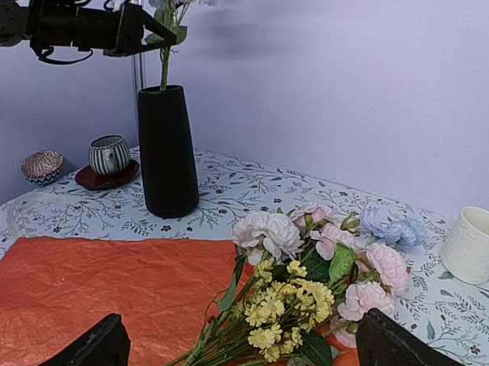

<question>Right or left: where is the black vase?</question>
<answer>left</answer>
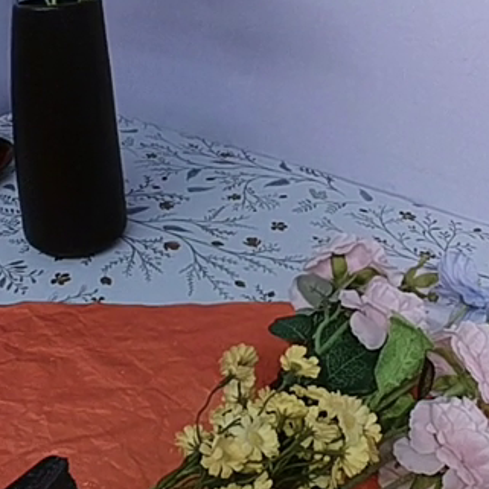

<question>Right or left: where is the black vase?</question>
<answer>left</answer>
